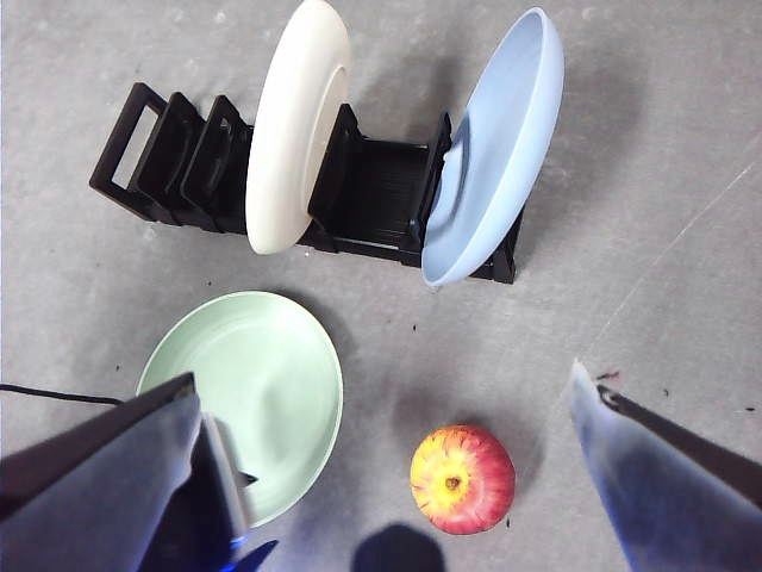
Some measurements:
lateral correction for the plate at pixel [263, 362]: left
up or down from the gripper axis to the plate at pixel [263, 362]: down
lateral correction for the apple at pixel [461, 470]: right
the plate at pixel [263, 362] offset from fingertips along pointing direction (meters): 0.310
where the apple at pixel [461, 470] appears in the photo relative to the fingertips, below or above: below
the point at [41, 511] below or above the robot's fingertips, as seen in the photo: below
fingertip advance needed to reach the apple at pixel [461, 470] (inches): 6.7
